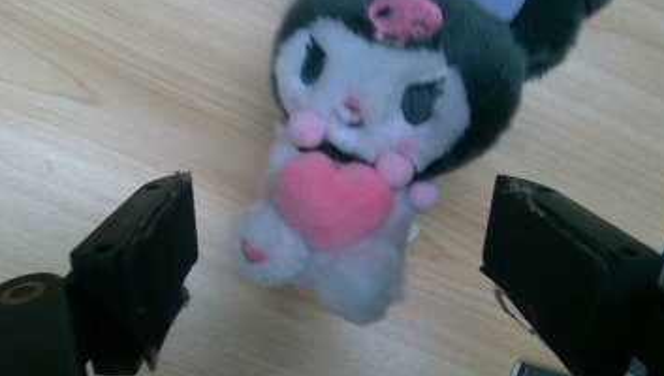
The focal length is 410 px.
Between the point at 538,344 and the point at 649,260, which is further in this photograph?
the point at 538,344

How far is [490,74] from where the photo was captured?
0.105 metres

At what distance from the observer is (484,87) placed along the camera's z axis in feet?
0.347

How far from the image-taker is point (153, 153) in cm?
14.5

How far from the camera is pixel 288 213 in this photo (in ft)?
0.351

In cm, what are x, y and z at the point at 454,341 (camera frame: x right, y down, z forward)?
(5.0, 6.3, 17.1)

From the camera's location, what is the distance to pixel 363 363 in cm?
16.7

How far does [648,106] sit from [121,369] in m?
0.200

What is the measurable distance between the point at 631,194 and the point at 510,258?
0.381 ft

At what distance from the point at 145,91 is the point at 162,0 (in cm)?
3.2

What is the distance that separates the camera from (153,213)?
0.253 ft

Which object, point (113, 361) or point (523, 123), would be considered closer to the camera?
point (113, 361)

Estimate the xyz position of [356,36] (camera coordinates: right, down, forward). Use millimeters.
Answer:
(6, -40, 107)

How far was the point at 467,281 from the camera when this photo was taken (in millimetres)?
168

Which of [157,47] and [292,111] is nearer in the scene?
[292,111]

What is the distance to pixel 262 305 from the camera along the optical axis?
0.520 ft

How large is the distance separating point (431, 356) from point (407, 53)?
12.4cm

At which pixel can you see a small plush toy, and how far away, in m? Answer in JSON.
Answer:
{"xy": [360, 147], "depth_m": 0.111}
